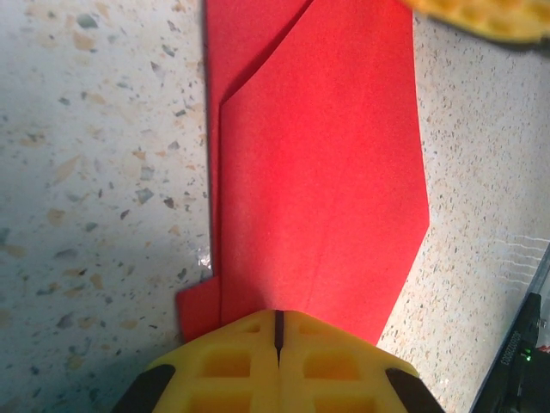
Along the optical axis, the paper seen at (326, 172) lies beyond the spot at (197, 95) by 3cm.
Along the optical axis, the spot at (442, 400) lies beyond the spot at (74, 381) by 15cm.
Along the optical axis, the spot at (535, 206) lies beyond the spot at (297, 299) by 24cm.
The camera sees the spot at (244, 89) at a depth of 8cm.
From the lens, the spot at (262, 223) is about 9cm away.
